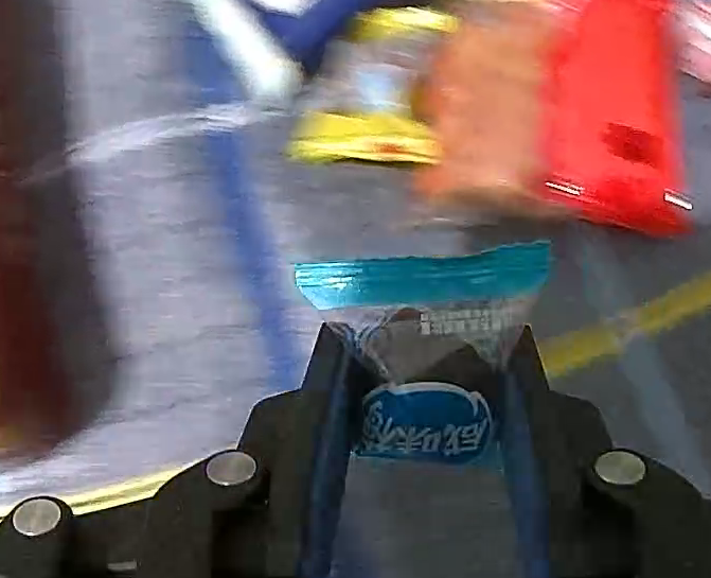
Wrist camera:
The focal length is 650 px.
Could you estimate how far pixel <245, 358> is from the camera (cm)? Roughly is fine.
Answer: 19 cm.
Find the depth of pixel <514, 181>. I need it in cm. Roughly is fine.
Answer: 18 cm.
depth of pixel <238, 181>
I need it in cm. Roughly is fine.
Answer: 20 cm.
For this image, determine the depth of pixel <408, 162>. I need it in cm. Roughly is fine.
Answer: 21 cm.
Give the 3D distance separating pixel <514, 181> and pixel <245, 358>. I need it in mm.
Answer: 92 mm.
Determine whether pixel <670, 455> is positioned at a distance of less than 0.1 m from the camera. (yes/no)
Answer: No.
